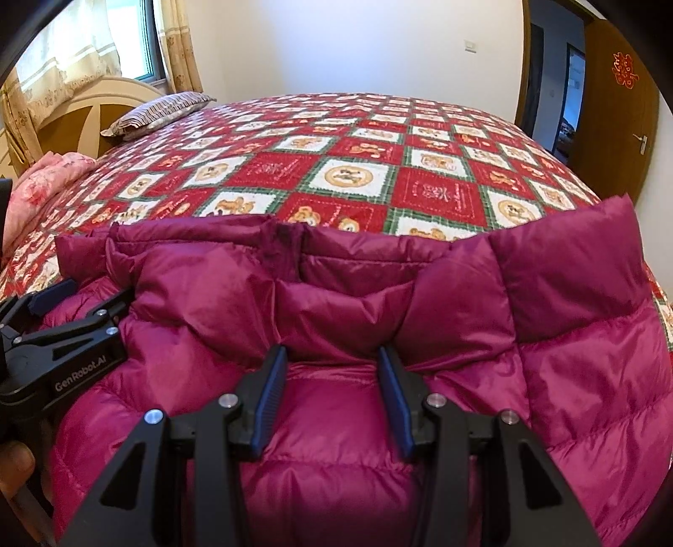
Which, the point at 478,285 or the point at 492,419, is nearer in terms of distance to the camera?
the point at 492,419

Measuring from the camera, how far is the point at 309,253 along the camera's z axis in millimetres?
121

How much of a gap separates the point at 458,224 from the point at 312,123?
0.410 metres

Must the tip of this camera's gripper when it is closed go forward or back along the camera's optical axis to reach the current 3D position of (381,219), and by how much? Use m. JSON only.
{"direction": "forward", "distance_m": 0.081}

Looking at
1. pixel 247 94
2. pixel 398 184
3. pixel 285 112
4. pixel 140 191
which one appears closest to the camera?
pixel 398 184

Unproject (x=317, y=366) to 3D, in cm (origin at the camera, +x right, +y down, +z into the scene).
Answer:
(-0.5, 3.7, 11.6)

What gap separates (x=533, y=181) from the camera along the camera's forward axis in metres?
0.279

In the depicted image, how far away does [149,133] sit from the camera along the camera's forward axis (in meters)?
0.846

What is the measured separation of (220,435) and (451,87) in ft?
7.205

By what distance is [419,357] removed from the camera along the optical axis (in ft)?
0.354

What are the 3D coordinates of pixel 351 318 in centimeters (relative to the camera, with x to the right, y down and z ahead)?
(1.0, 1.3, 10.8)

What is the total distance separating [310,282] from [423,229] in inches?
4.95

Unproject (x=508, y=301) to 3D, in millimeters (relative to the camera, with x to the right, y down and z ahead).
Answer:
(84, 7, 99)

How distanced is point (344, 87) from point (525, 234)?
206.5 cm

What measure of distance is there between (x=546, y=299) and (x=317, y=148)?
0.332 metres

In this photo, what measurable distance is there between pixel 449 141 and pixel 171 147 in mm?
627

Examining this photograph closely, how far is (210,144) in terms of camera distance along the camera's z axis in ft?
1.446

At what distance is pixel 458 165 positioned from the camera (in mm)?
293

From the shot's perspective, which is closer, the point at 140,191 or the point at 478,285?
the point at 478,285

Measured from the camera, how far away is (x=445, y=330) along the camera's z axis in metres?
0.100

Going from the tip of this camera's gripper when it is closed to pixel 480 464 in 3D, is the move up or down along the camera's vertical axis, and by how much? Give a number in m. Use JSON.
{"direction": "down", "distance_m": 0.019}

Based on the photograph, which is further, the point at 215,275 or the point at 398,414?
the point at 215,275

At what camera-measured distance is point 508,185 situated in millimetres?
261

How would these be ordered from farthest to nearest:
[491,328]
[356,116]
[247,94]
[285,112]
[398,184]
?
1. [247,94]
2. [285,112]
3. [356,116]
4. [398,184]
5. [491,328]

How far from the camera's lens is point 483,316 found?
9.7 cm

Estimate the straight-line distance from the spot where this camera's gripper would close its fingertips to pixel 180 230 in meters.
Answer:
0.115

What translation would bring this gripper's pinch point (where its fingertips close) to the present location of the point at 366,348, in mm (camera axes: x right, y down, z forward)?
(16, -9, -18)
